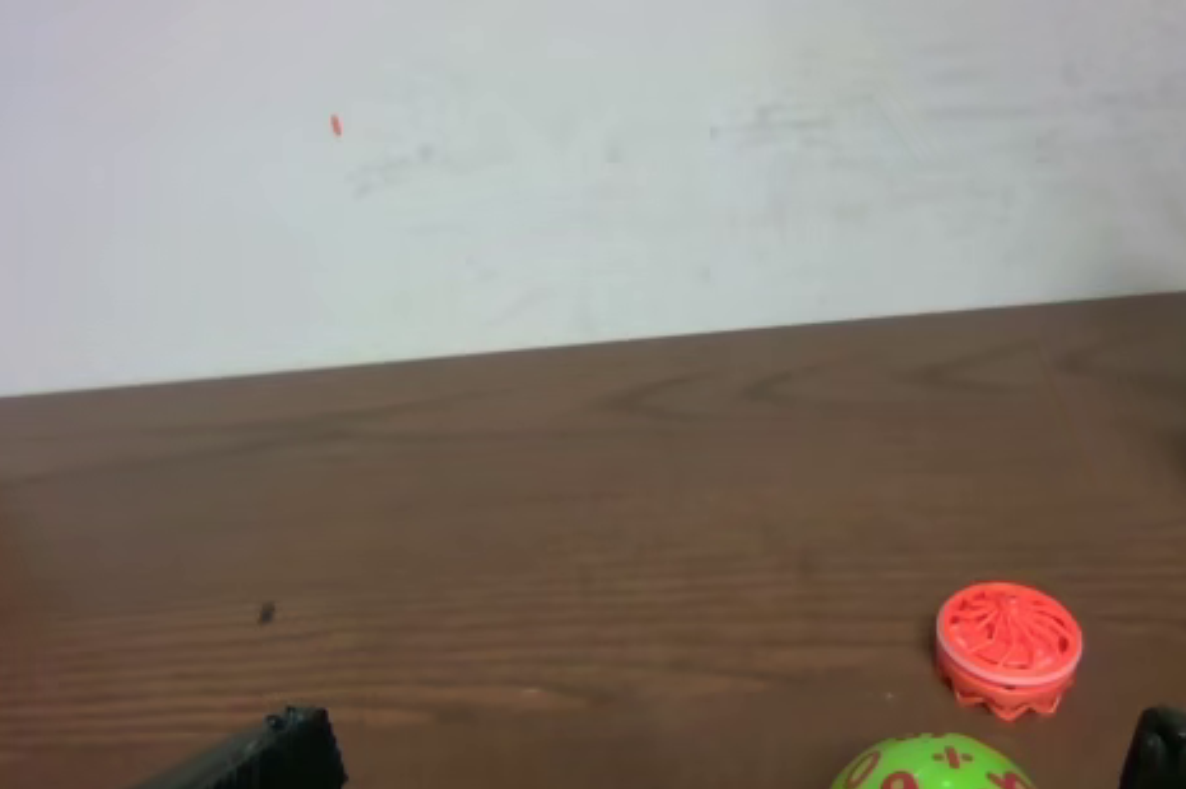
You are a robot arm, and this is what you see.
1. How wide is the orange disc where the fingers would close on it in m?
0.049 metres
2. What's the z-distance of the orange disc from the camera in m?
0.304 metres
